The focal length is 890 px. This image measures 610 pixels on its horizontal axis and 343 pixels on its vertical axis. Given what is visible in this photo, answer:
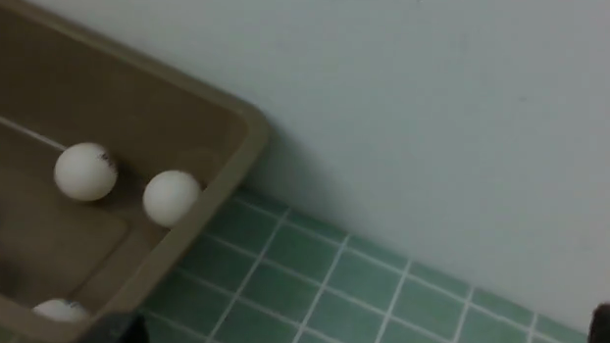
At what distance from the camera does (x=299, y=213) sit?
0.505 m

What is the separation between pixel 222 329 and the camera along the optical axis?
16.86 inches

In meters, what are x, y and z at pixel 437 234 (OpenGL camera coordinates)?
(0.075, -0.036, -0.503)

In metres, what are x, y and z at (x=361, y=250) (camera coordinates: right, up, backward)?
(0.031, -0.043, -0.490)

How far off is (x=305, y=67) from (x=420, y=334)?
0.501ft

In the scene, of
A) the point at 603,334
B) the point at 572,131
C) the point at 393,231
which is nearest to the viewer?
the point at 603,334

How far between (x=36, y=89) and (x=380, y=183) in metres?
0.199

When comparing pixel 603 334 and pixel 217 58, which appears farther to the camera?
pixel 217 58

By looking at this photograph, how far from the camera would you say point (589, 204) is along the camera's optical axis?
1.507 ft

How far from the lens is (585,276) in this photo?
1.588ft

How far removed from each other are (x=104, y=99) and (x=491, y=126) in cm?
21.0

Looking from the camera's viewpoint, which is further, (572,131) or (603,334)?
(572,131)

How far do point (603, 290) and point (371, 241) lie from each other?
0.427ft

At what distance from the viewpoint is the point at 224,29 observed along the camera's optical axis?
1.586 ft

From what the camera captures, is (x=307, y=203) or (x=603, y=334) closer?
(x=603, y=334)

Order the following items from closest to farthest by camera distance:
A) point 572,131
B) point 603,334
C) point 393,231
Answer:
1. point 603,334
2. point 572,131
3. point 393,231

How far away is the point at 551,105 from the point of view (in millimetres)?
437

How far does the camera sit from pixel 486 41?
0.430 metres

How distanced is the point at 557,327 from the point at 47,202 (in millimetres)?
279

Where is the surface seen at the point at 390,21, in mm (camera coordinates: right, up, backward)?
(43, 76, -443)

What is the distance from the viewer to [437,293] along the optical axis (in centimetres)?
47.6

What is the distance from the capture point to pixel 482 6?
42.1 centimetres

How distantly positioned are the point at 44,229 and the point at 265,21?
15.6 cm
